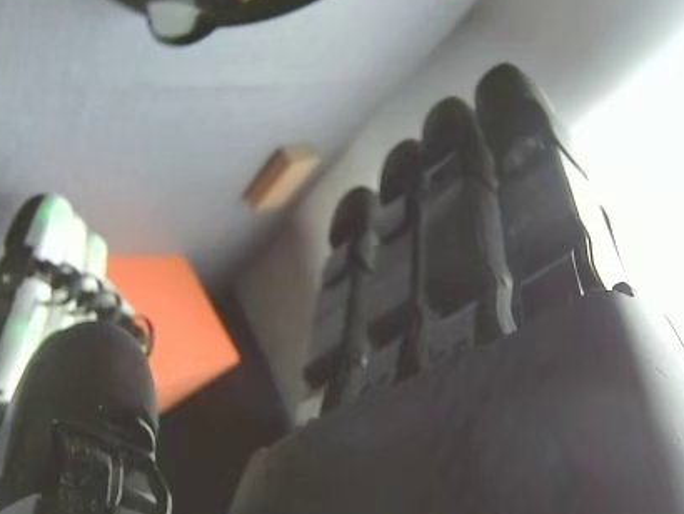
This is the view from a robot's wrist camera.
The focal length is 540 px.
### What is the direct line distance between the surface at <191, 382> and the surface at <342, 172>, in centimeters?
about 19.3 cm

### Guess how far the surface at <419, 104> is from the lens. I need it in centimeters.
about 36.4 cm

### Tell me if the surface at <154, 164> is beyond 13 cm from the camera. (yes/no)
yes

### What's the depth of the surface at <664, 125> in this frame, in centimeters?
about 29.8 cm

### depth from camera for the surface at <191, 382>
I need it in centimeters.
about 38.7 cm

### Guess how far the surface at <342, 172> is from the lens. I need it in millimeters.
about 420 mm

